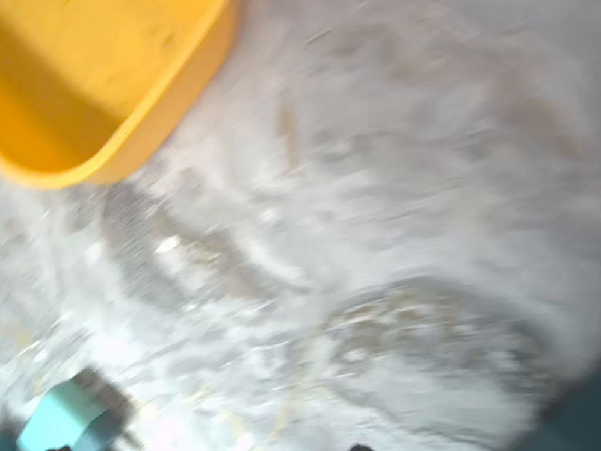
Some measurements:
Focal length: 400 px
What depth does the camera see point [408, 276] at, in centimetres? Reply in plain English.
Point [408, 276] sits about 23.6 centimetres away.
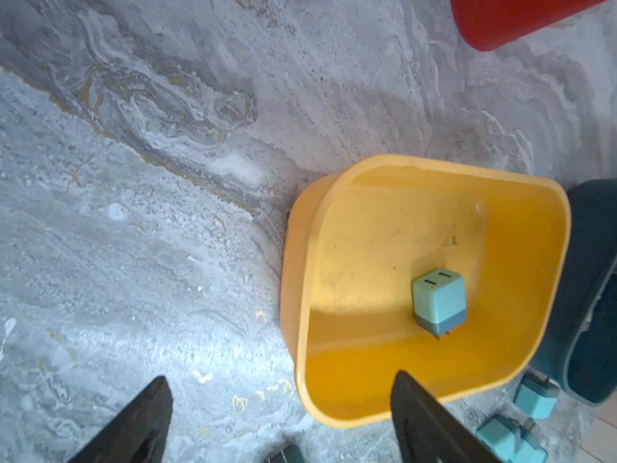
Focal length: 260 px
What depth does the camera see point [111, 314] at, in centimetres? Reply in plain English.
Point [111, 314] sits about 15.5 centimetres away.
